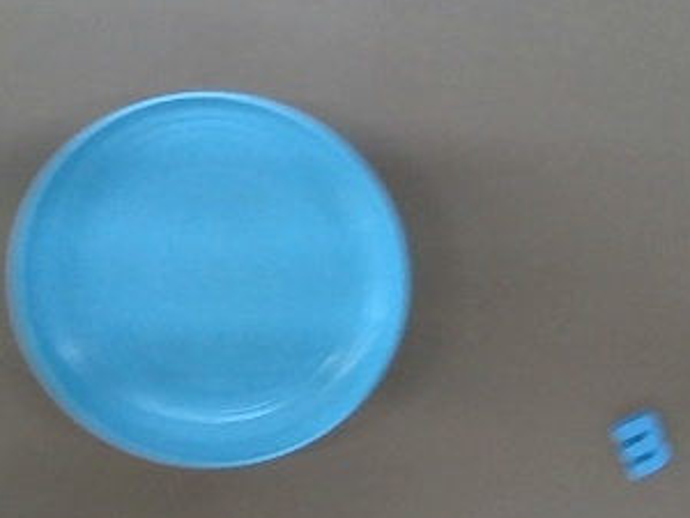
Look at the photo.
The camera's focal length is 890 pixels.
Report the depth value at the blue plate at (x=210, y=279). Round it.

The camera is 18 in from the blue plate at (x=210, y=279).

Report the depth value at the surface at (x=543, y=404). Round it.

The camera is 20 in from the surface at (x=543, y=404).

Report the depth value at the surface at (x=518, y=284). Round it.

The camera is 19 in from the surface at (x=518, y=284).

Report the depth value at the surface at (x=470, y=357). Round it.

The camera is 20 in from the surface at (x=470, y=357).

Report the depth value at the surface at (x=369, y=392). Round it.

The camera is 20 in from the surface at (x=369, y=392).

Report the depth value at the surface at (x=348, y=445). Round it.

The camera is 20 in from the surface at (x=348, y=445).

